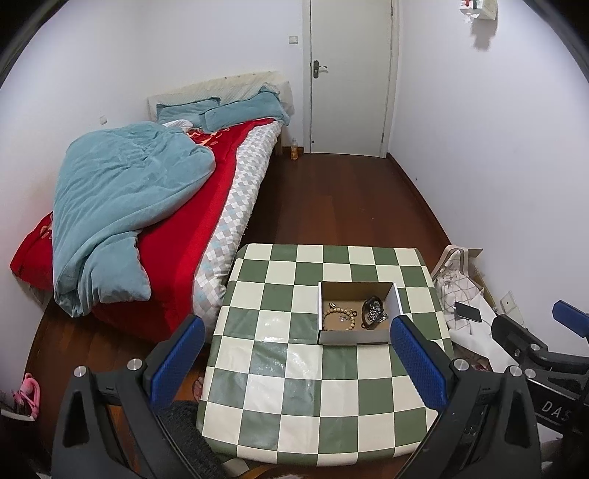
camera to the spot at (x=380, y=178) distance pls
Tell me briefly. Answer: The distance between the lens and the spot at (x=380, y=178) is 1.97m.
camera to the spot at (x=171, y=393) distance pls
Tell me briefly. Answer: The distance between the lens and the spot at (x=171, y=393) is 0.07m.
camera to the spot at (x=419, y=403) distance pls
Tell me briefly. Answer: The distance between the lens and the spot at (x=419, y=403) is 0.33m.
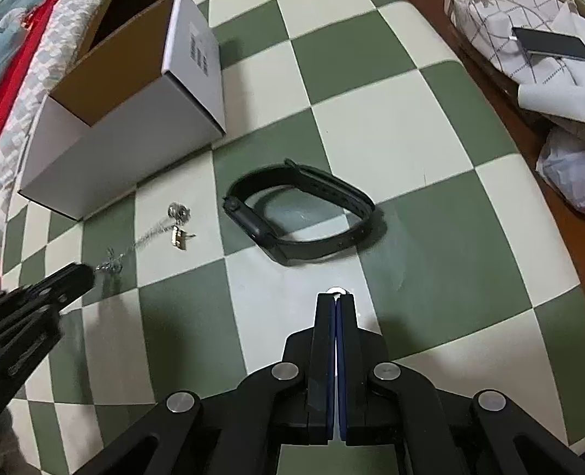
camera to the spot at (x=207, y=302) distance pls
Tell me briefly. Answer: The distance between the lens and the spot at (x=207, y=302) is 0.20m.
camera to the spot at (x=146, y=205) distance pls
Tell me briefly. Answer: The distance between the lens and the spot at (x=146, y=205) is 0.24m.
camera to the spot at (x=459, y=175) distance pls
Tell me briefly. Answer: The distance between the lens and the spot at (x=459, y=175) is 0.16m.
